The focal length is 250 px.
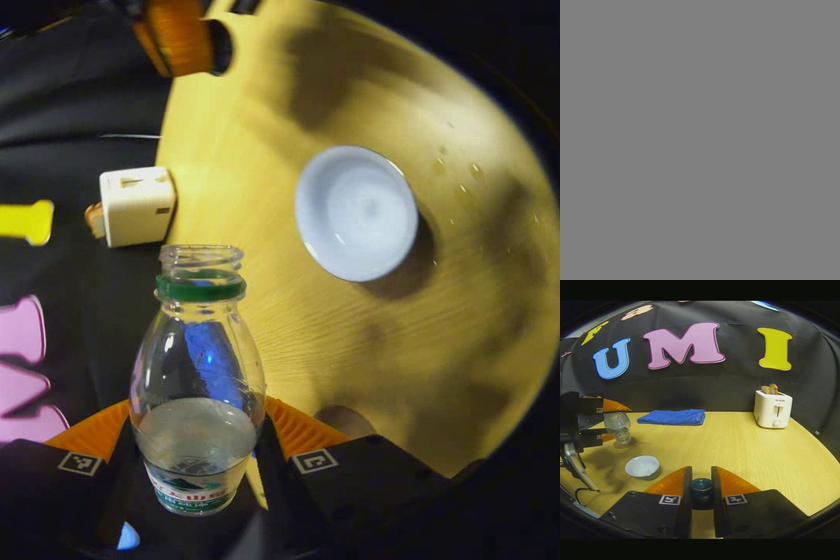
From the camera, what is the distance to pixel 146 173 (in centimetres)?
45.0

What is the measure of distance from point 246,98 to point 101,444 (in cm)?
36.0

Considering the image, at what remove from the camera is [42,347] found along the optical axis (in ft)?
0.961

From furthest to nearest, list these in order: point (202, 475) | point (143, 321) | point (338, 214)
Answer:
point (143, 321)
point (338, 214)
point (202, 475)

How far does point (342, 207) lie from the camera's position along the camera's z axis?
4.89 inches

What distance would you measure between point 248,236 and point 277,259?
6.4cm

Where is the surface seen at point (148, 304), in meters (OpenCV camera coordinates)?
(-0.294, 0.062, 0.510)

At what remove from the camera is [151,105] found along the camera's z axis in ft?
1.848

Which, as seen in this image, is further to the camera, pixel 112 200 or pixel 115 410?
pixel 112 200

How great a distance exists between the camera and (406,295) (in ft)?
0.460

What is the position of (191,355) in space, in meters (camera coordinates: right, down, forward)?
(-0.030, 0.031, 0.082)

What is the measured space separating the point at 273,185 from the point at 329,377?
21.1cm

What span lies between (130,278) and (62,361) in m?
0.275

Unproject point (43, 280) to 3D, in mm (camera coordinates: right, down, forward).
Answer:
(-486, -4, 357)

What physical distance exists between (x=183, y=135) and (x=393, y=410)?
584 mm

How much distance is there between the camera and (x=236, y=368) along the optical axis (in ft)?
0.291

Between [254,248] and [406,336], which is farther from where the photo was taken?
[254,248]

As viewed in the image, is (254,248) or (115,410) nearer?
(115,410)

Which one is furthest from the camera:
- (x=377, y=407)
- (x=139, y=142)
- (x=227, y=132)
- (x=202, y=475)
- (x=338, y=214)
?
(x=139, y=142)

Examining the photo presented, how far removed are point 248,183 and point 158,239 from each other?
1.416ft

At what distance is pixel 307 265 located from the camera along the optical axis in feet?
0.726

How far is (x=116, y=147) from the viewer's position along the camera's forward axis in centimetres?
62.0

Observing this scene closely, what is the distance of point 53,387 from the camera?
0.886 feet
